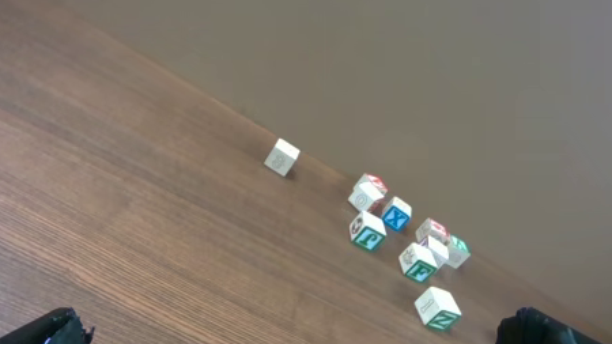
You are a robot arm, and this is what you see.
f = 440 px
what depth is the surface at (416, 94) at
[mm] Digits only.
602

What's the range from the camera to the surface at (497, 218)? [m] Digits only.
0.678

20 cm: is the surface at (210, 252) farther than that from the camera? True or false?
True.

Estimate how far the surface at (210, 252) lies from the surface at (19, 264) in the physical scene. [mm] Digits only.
141

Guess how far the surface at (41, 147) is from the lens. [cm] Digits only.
35.7

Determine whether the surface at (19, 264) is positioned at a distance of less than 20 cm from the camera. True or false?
False.

